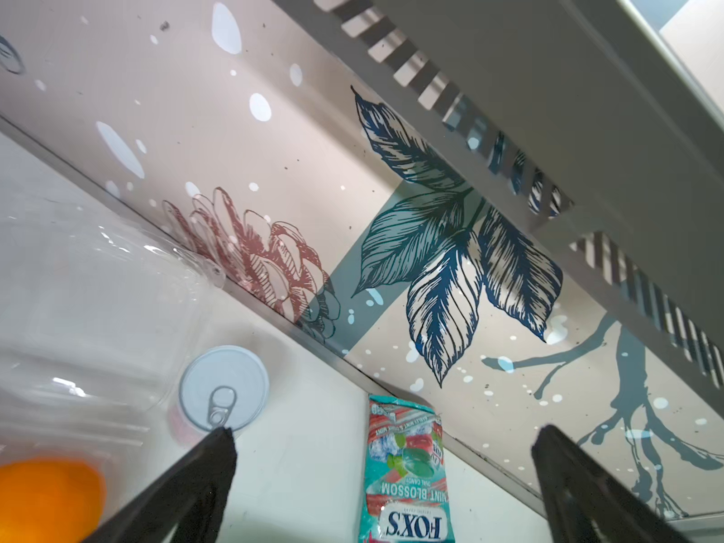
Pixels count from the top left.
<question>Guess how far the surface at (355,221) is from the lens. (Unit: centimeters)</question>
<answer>34.7 cm</answer>
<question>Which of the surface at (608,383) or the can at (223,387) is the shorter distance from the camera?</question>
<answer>the can at (223,387)</answer>
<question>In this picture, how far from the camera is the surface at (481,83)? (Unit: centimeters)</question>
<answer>10.3 cm</answer>
